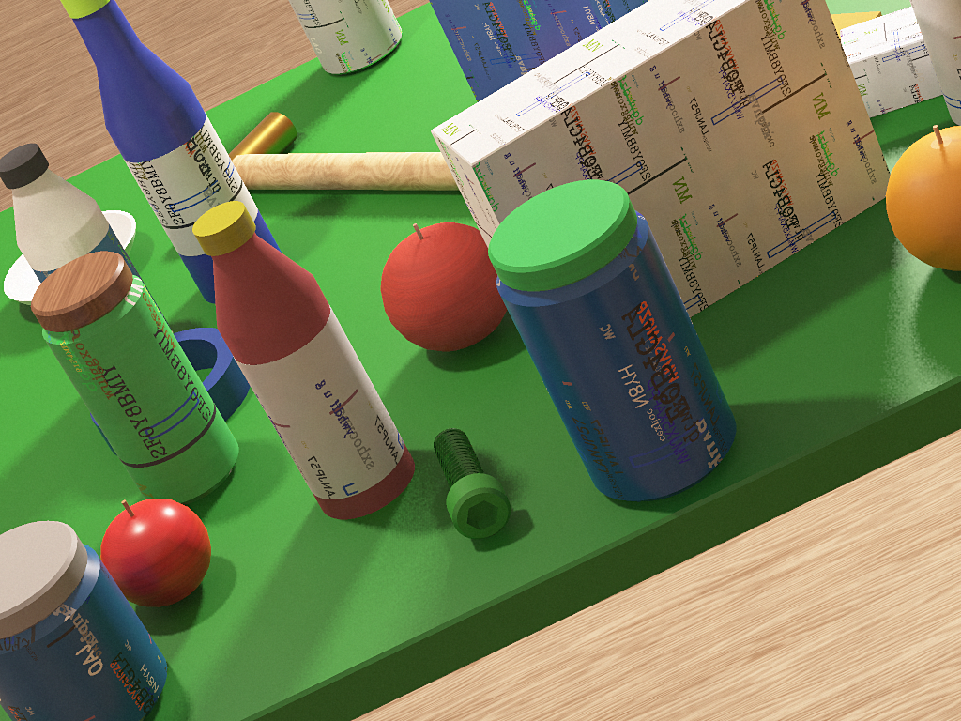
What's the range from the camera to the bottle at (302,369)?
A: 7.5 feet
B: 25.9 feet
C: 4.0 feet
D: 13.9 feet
C
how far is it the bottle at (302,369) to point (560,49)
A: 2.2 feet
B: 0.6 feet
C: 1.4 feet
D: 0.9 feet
D
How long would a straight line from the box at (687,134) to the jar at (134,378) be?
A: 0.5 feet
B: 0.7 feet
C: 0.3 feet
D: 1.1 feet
D
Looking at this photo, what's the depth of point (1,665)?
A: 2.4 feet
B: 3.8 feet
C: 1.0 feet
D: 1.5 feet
B
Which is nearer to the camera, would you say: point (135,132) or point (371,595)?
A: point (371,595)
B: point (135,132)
A
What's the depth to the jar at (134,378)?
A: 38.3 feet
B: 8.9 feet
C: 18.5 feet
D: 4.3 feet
D
